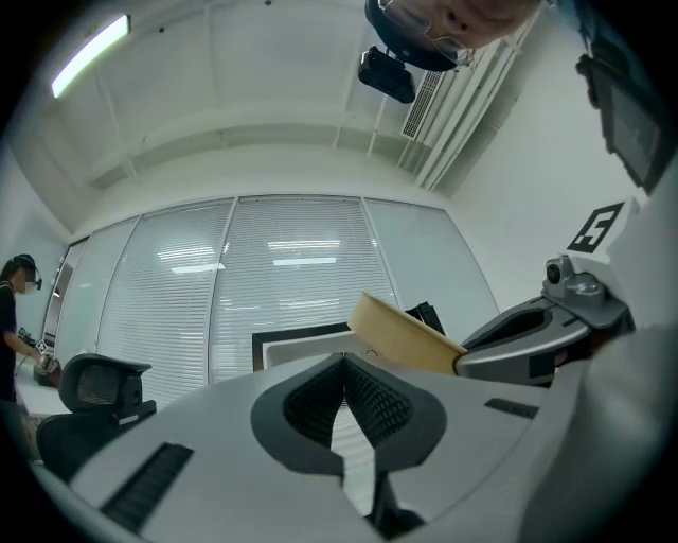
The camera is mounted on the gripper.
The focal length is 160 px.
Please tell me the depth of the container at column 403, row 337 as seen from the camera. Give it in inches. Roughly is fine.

5

